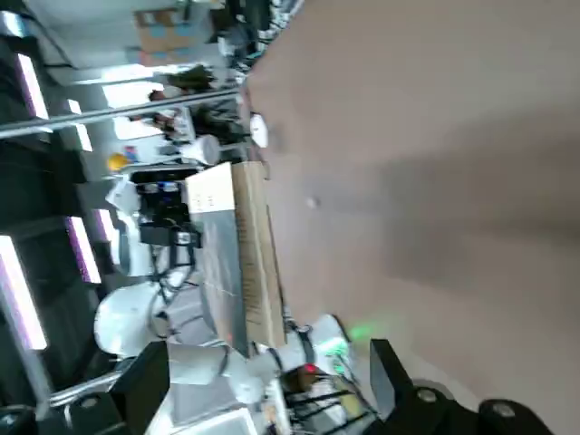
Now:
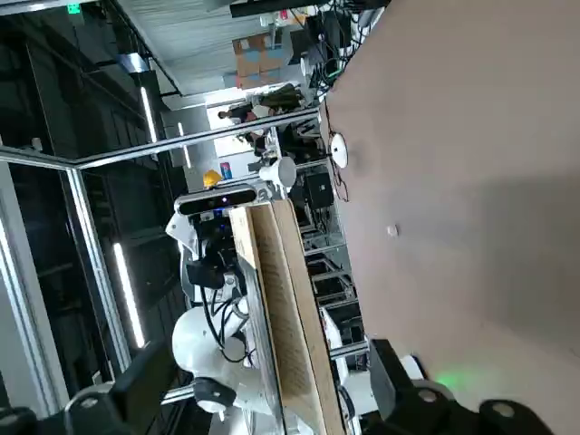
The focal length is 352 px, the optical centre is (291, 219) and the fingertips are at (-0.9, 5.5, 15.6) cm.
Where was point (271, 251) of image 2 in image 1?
[241, 201]
